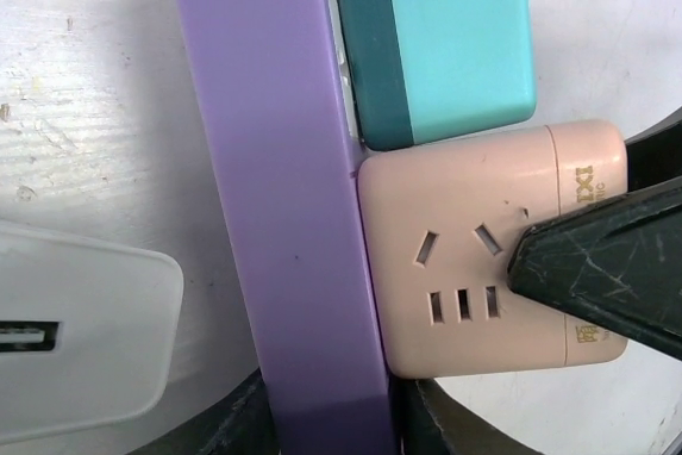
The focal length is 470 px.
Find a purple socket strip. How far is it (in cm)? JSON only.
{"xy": [262, 54], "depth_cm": 9.2}
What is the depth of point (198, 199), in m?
0.137
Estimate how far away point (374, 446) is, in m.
0.115
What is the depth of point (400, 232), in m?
0.101
